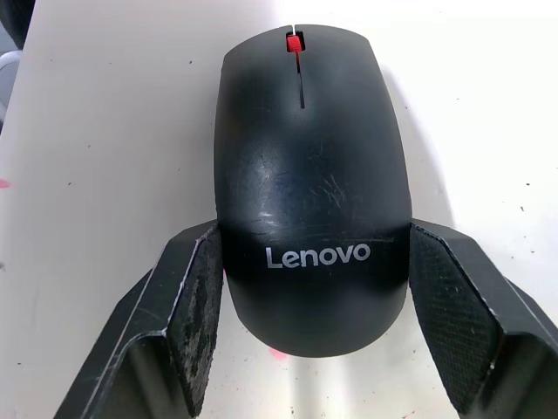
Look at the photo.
How wide does the glossy black curved mouse cover measure, in cm? Answer in JSON.

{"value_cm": 5.4}

Report the longest visible dimension of the glossy black curved mouse cover. In cm, please. Answer in JSON.

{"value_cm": 9.8}

